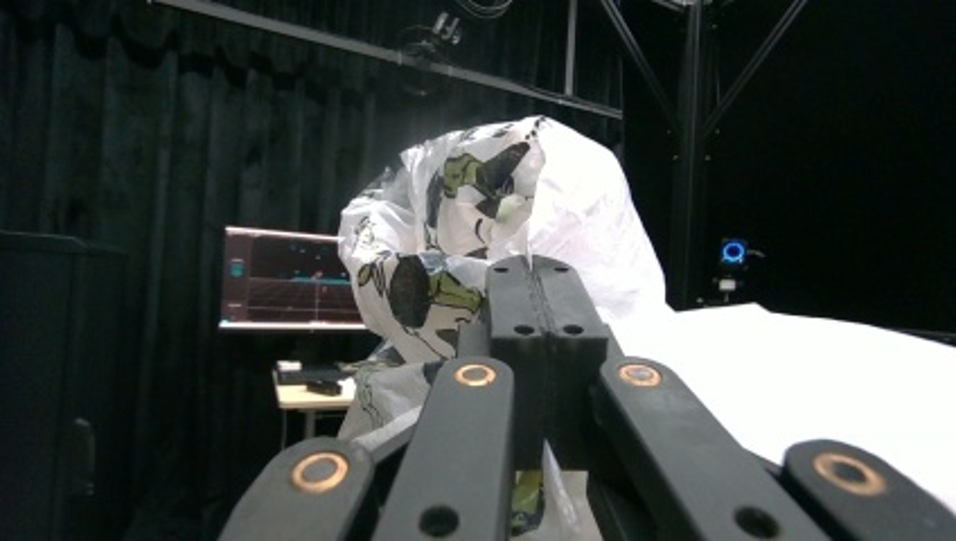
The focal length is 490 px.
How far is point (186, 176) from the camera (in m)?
1.790
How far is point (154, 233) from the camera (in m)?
1.739
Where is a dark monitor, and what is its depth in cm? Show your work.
Pixel: (287, 287)
Edges: (291, 233), (291, 330)
Span in the image = 330 - 233 = 97 px
True span: about 33.9 cm
Distance = focal length * true span / span in the image = 490 * 33.9 / 97 = 171.2 cm
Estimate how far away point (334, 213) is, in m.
1.996
